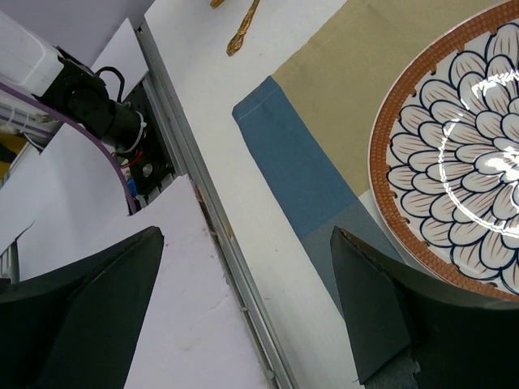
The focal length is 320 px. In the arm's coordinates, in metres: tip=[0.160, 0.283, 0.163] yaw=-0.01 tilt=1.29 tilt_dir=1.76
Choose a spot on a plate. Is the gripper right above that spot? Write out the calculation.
Plate: pixel (462, 154)
Where the gripper would land: (350, 268)
Error right in the image ≈ 0.094 m
Error up in the image ≈ 0.075 m
Image right, in the arm's axes = (cos(yaw), sin(yaw)) = (cos(-0.01), sin(-0.01)) = (1.000, -0.010)
Image up, in the arm's axes = (-sin(yaw), cos(yaw)) = (0.010, 1.000)
Move = error right * image right + error up * image up = 0.094 * (1.000, -0.010) + 0.075 * (0.010, 1.000) = (0.095, 0.074) m
Goal = tip + move = (0.160, 0.283) + (0.095, 0.074) = (0.255, 0.357) m
Length of the move = sqrt(0.095^2 + 0.074^2) = 0.120 m
Lined up (within 0.02 m)? 0.120 >= 0.02, so no
